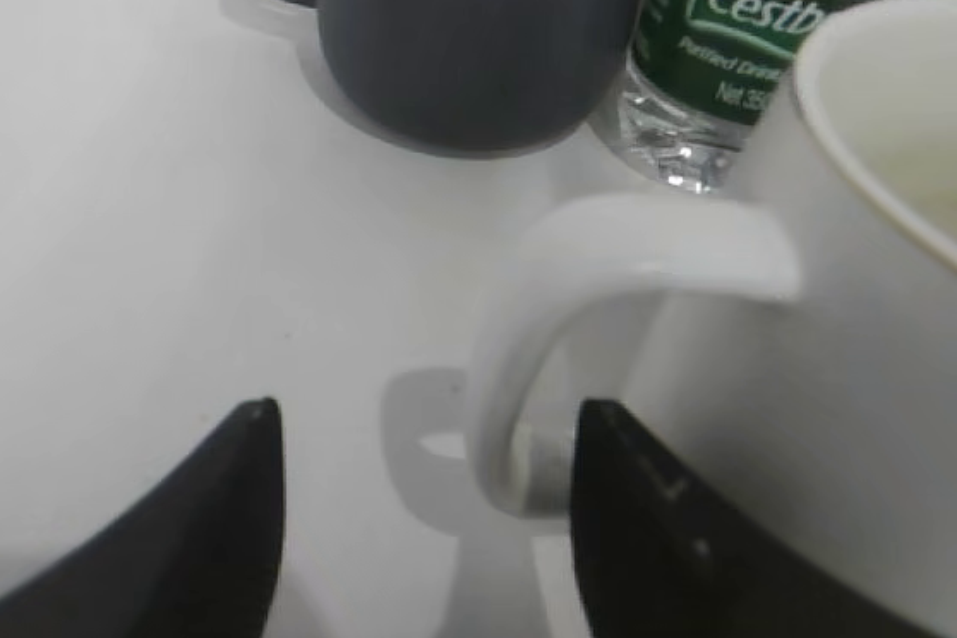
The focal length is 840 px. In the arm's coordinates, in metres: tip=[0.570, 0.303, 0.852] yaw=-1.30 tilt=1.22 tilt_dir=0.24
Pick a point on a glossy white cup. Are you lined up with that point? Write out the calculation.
Glossy white cup: at (820, 366)
Going straight down, the gripper lands at: (405, 563)
Error right in the image ≈ 0.040 m
Error up in the image ≈ -0.009 m (measured parallel to the ground, though from here the point appears above the landing spot)
Image right, in the arm's axes = (cos(yaw), sin(yaw)) = (cos(-1.30), sin(-1.30)) = (0.267, -0.964)
Image up, in the arm's axes = (-sin(yaw), cos(yaw)) = (0.964, 0.267)
Move = error right × image right + error up × image up = 0.040 × (0.267, -0.964) + (-0.009) × (0.964, 0.267) = (0.002, -0.041) m
Target = tip + move = (0.570, 0.303) + (0.002, -0.041) = (0.572, 0.262) m
Length of the move = √(0.002² + (-0.041)²) = 0.041 m
Lined up (within 0.02 m)? 0.041 ≥ 0.02, so no
